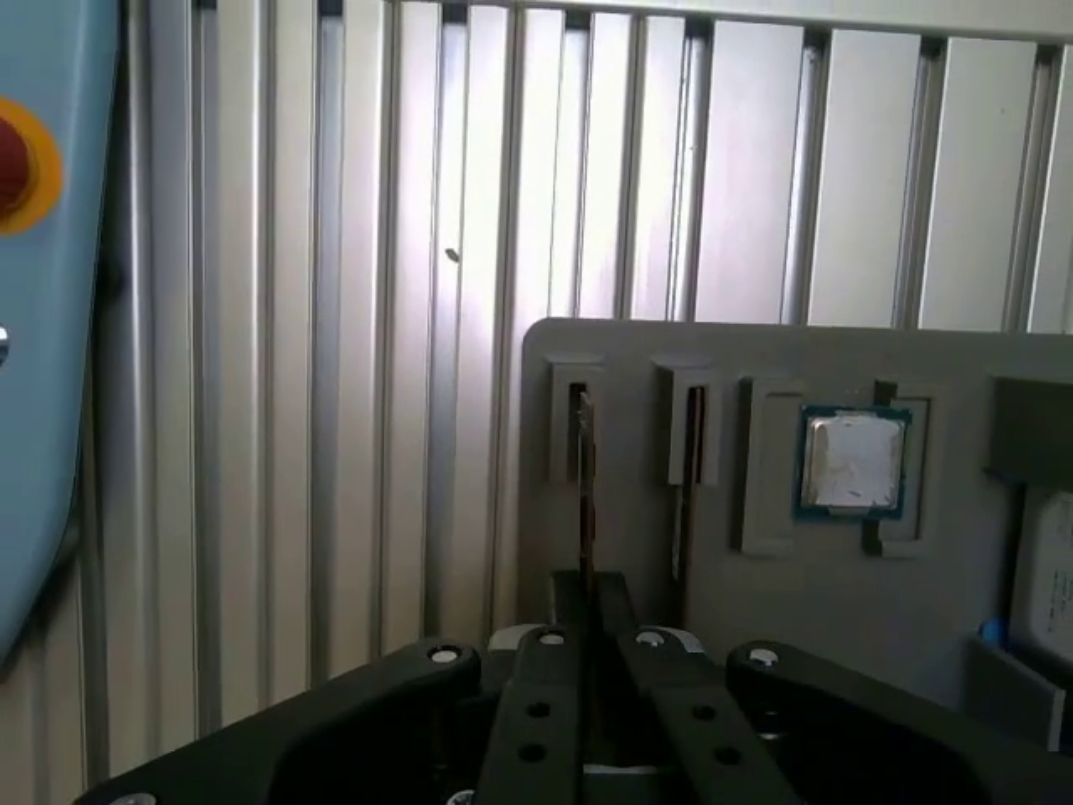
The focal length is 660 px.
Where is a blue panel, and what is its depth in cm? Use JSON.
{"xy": [51, 336], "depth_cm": 18.7}
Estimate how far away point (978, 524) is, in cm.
22.9
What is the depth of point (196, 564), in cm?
22.9
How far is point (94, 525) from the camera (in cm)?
22.6
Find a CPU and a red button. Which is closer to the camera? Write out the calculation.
CPU: at (855, 462), depth ≈ 21.4 cm
Red button: at (14, 168), depth ≈ 17.2 cm
Compare the depths: 17.2 < 21.4
Answer: red button
